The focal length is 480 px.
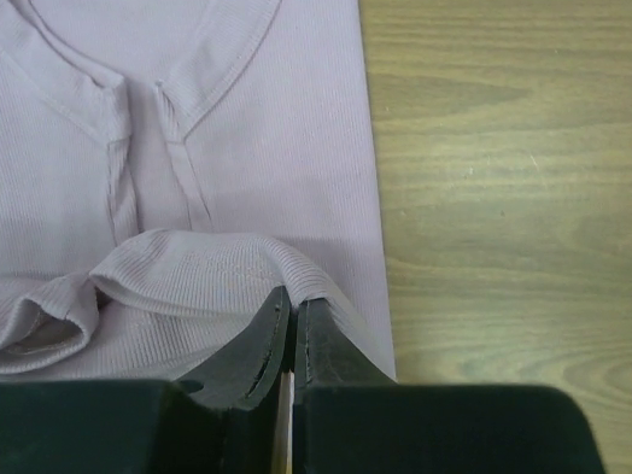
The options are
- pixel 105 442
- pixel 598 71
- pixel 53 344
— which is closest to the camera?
pixel 105 442

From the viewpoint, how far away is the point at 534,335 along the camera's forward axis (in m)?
0.23

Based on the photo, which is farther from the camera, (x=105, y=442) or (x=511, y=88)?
(x=511, y=88)

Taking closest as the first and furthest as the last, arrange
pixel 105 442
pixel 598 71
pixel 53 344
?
pixel 105 442 → pixel 53 344 → pixel 598 71

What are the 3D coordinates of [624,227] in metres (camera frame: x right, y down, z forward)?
(0.148, -0.005, 0.227)

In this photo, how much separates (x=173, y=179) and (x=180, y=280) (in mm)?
75

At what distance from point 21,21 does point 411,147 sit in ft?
0.68

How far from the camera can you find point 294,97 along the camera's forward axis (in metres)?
0.23

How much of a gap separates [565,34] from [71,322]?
252 mm

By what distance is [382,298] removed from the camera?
0.23 meters

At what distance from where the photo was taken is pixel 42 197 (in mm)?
244

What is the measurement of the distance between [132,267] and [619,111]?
0.23 metres

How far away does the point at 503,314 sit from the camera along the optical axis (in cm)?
23.3

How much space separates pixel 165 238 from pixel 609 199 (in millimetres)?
205

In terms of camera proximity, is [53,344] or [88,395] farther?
[53,344]

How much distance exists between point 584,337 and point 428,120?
0.427 ft

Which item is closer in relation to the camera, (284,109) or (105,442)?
(105,442)

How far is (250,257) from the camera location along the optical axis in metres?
0.18

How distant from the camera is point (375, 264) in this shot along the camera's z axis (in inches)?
9.23

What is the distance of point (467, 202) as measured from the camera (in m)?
0.23

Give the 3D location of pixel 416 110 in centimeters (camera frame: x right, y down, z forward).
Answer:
(4.9, -6.1, 23.0)

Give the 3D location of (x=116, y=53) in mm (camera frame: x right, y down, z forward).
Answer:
(-100, -92, 236)

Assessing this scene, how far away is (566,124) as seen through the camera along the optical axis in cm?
22.6
